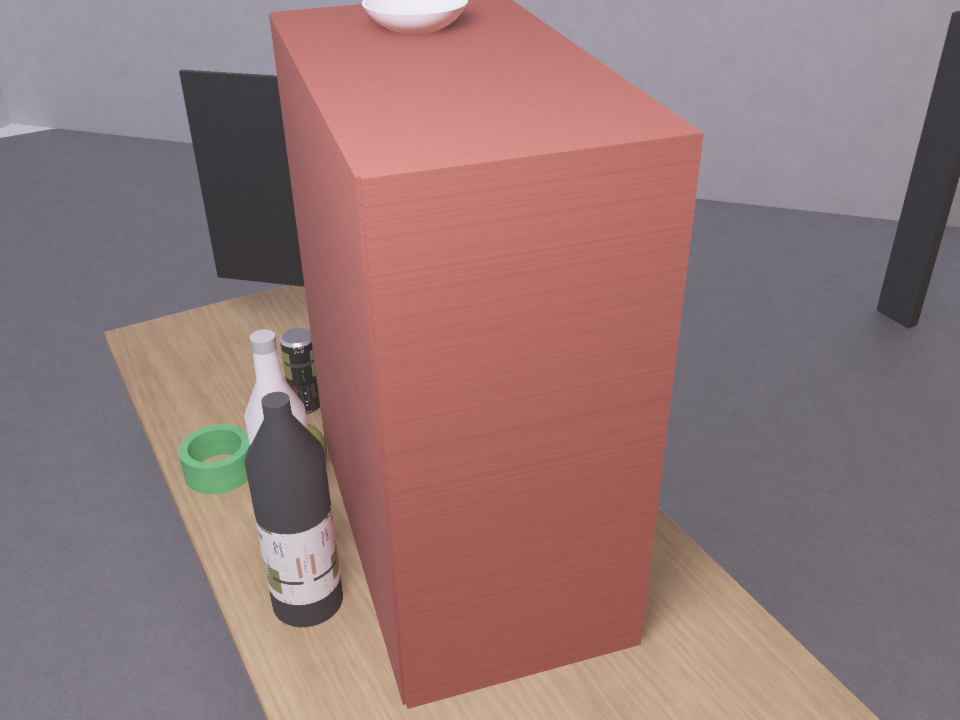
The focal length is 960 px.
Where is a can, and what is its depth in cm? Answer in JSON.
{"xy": [300, 366], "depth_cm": 146.4}
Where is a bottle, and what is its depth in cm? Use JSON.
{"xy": [294, 516], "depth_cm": 106.4}
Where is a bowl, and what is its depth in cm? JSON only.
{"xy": [414, 21], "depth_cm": 100.5}
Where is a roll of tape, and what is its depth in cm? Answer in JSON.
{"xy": [211, 447], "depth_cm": 142.6}
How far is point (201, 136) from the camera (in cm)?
144.9
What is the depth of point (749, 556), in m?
2.437
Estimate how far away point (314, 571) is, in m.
1.120
